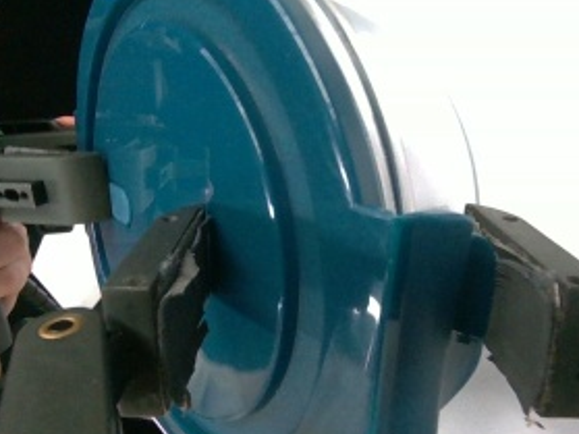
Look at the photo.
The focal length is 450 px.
Operator: Straight-line distance, the surface at (503,196) to the surface at (320,77)?
Robot: 10.6 centimeters.
Operator: Determine the additional camera distance of the surface at (507,46) over the surface at (140,106).
Robot: 4.6 centimeters.
Operator: Length of the straight line joining the surface at (140,106) and the surface at (63,183)?
Robot: 5.4 centimeters.
Operator: Say the depth of the surface at (306,119).
Robot: 7.0 centimeters.
Operator: Give the 3D distance separating the surface at (384,333) and the surface at (507,46).
Robot: 14.1 centimeters.
Operator: Let me know the depth of the surface at (503,196).
Robot: 14.9 centimeters.
Operator: The surface at (63,183) is how far from the camera?
Robot: 15.0 centimeters.
Operator: Please tell me the depth of the surface at (384,333) as seen from the camera.
Robot: 6.3 centimeters.
